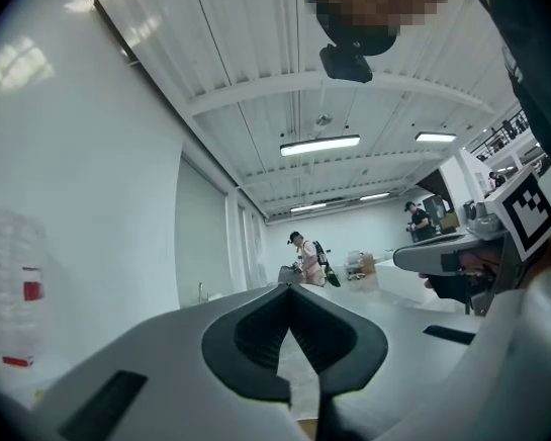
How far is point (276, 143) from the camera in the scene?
2.289 metres

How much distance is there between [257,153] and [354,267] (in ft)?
14.484

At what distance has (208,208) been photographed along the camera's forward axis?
2313 millimetres

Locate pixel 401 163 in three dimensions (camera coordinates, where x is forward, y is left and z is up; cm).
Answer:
(305.8, -329.4, 145.7)

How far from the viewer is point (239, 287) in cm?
268.7

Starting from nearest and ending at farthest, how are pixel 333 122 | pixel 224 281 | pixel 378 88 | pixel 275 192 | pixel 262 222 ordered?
1. pixel 378 88
2. pixel 333 122
3. pixel 224 281
4. pixel 275 192
5. pixel 262 222

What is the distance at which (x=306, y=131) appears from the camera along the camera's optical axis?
2090mm

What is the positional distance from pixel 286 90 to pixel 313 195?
11.021 feet

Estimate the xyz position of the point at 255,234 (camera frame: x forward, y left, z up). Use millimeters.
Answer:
(4476, 597, -404)

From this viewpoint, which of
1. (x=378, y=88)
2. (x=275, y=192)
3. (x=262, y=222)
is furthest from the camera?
(x=262, y=222)

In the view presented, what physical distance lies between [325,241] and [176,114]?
4561mm

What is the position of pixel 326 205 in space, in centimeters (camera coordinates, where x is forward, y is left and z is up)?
(457.1, -157.8, 45.2)

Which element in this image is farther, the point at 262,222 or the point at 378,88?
the point at 262,222

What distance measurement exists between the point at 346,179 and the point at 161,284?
4.267 meters

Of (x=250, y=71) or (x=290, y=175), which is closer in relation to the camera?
(x=250, y=71)

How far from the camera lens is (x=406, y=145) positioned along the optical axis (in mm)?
2429

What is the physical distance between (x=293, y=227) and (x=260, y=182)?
216.2cm

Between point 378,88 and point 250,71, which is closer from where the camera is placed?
point 250,71

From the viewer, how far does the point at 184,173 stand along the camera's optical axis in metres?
1.755

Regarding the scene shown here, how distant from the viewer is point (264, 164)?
9.275 feet

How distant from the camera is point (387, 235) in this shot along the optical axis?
4.145 meters

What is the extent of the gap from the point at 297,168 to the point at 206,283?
264.1cm

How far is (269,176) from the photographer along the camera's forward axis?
3.101 m
